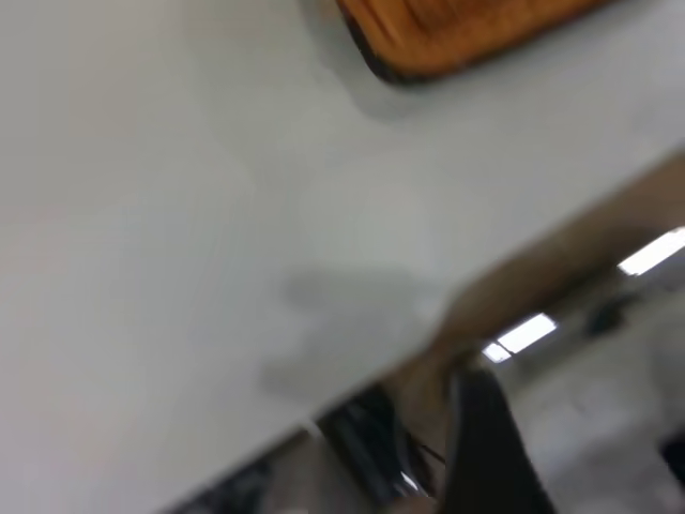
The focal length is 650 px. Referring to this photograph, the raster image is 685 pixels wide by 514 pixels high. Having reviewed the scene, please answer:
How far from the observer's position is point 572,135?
507mm

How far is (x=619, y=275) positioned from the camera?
0.506m

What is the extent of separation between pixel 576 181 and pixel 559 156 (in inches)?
0.91

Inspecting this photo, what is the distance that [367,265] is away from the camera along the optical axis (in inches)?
20.01

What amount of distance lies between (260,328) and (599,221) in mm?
274

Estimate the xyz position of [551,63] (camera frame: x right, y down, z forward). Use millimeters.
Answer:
(155, -154, 507)

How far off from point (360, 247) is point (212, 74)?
0.576ft

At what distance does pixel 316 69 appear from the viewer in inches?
19.98

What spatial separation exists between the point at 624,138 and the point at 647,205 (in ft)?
0.176

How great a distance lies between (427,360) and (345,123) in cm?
19.5

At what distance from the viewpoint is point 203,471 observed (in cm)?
51.0

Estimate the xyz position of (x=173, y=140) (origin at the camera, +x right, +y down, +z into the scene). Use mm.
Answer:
(-136, -96, 508)

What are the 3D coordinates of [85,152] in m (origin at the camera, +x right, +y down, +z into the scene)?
(-0.203, -0.086, 0.508)

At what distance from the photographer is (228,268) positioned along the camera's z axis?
50.9 cm

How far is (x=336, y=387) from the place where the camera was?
1.670 feet

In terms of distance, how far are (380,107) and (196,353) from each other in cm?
23.8

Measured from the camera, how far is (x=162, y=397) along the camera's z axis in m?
0.509

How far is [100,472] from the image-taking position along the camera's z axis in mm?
510
